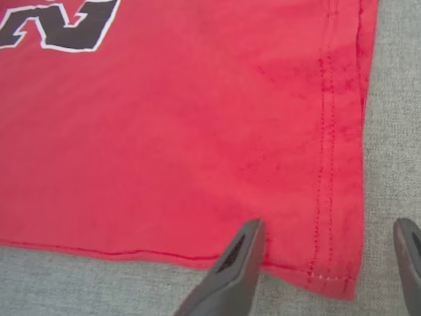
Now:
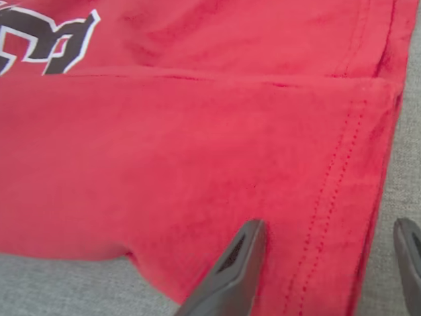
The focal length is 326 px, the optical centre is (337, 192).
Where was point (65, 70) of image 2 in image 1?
out of view
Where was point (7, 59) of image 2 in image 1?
out of view
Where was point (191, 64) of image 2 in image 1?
out of view
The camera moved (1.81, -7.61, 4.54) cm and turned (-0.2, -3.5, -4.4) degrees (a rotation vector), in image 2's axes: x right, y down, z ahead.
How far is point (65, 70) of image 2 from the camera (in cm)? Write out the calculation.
In image 1: out of view, so can't triangulate
Depth ≈ 14.5 cm
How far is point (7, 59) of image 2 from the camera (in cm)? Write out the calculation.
In image 1: out of view, so can't triangulate
Depth ≈ 16.0 cm
